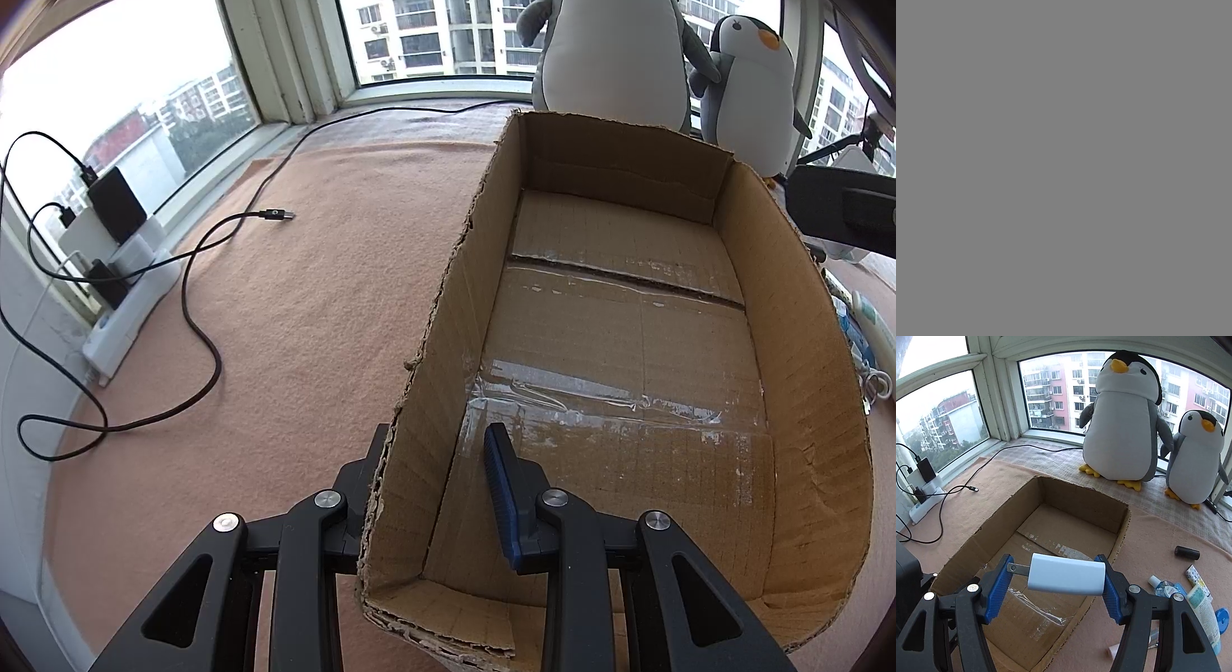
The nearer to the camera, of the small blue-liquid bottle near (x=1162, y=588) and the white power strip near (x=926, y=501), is the small blue-liquid bottle.
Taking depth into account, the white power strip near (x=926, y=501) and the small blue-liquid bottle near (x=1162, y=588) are 21.2 inches apart.
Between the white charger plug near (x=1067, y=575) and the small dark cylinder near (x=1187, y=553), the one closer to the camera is the white charger plug.
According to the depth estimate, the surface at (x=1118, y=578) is 3.3 inches from the camera.
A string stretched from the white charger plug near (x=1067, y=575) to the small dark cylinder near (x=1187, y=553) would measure 9.5 inches.
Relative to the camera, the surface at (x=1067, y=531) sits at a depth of 10.1 inches.
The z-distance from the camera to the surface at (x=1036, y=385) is 16.9 inches.
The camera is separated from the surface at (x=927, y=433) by 12.9 inches.
